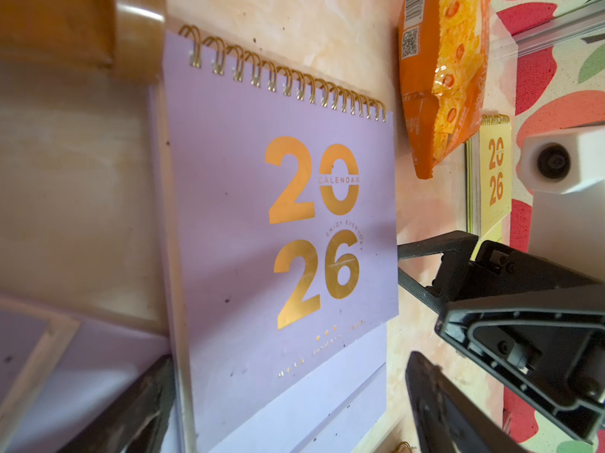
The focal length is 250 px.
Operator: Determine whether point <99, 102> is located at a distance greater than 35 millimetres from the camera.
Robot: yes
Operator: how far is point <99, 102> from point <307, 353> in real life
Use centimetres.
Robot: 13.2
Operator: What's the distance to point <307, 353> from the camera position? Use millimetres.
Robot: 132
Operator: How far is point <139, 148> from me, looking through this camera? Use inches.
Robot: 3.4
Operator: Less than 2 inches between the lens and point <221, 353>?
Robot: no
